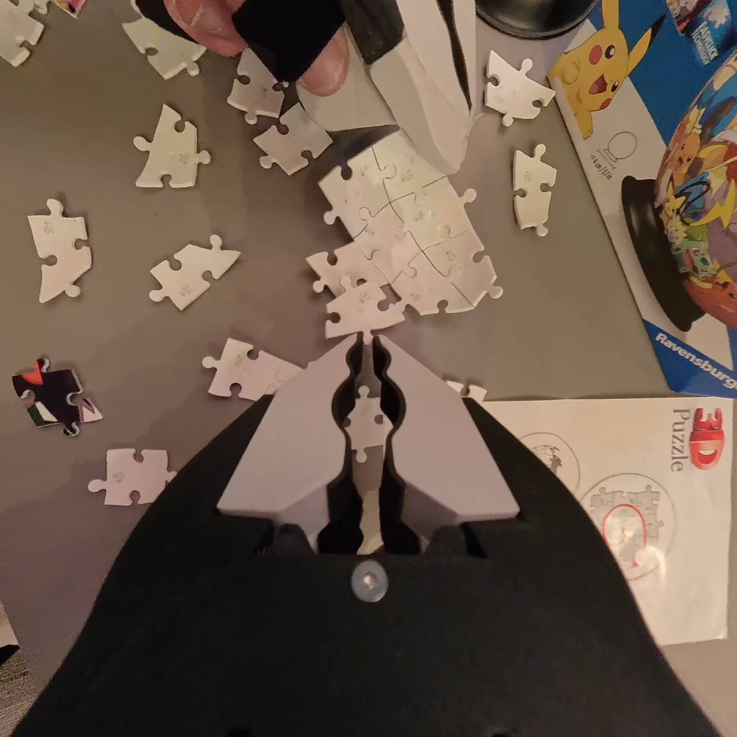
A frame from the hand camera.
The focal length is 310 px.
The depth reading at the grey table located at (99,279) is 15.0 cm.
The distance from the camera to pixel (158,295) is 15.0 cm.
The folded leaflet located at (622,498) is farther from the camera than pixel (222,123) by 2.7 cm.
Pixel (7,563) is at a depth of 15.0 cm.
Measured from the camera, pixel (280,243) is 15.8 cm away.
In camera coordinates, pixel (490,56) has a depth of 16.0 cm.
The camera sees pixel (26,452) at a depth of 15.0 cm.
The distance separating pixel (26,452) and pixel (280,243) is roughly 16.0 cm.
